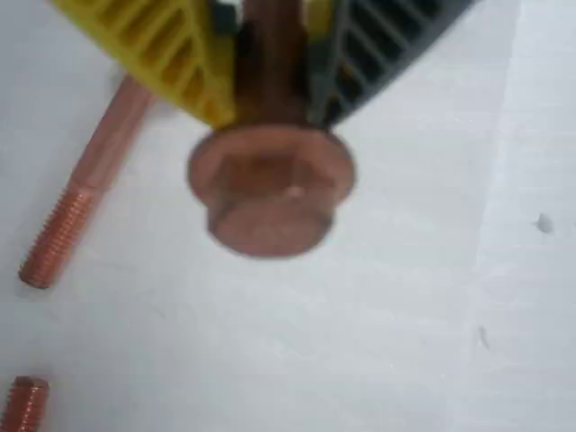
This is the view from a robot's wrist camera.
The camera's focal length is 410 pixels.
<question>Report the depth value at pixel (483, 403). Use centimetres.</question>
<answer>21.9</answer>
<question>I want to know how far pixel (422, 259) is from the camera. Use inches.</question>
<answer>8.6</answer>
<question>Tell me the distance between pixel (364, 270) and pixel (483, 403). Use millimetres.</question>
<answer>95</answer>
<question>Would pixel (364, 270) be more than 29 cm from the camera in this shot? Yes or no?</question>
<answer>No</answer>
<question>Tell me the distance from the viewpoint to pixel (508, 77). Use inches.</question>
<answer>8.4</answer>
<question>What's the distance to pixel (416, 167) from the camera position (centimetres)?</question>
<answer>21.7</answer>
